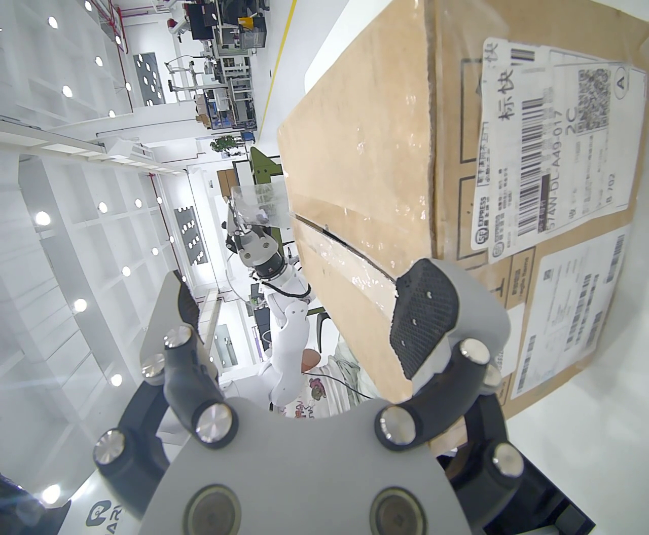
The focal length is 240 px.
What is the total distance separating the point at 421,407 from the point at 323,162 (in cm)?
16.3

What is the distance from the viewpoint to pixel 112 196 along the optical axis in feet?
16.763

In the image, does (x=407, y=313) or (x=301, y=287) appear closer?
(x=407, y=313)

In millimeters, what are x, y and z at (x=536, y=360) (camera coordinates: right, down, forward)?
(136, 63, 137)

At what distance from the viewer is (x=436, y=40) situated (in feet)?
0.216

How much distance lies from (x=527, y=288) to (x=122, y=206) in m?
7.060

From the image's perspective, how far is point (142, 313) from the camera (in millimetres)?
5354

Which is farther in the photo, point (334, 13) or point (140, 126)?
point (140, 126)

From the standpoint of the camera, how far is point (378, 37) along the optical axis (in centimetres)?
8.7

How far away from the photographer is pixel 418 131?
8.2cm

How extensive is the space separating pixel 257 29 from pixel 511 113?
16.574 feet

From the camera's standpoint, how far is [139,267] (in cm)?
555.2

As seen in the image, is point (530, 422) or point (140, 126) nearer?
point (530, 422)

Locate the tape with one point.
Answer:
[253,203]

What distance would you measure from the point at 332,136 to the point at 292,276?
35.8 centimetres

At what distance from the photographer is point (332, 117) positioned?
0.141 m

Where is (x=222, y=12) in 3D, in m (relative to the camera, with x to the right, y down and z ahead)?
(-1.385, -3.667, 3.318)

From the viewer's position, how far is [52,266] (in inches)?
152.79
